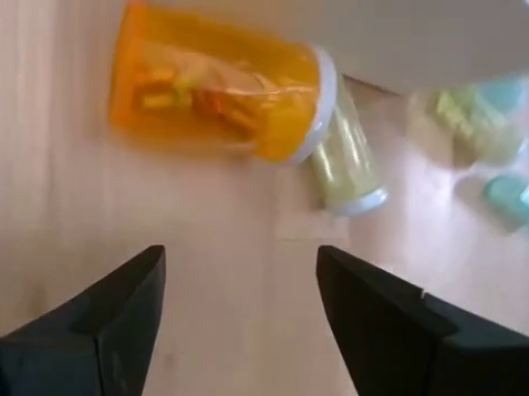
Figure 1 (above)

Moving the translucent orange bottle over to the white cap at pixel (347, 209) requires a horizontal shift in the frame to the right.
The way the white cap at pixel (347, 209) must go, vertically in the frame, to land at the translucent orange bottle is up.
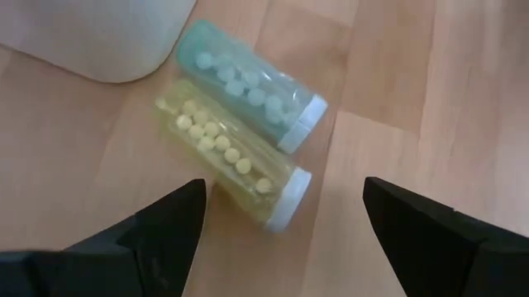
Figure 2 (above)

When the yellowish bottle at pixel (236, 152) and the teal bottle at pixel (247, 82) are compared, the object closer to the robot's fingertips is the yellowish bottle.
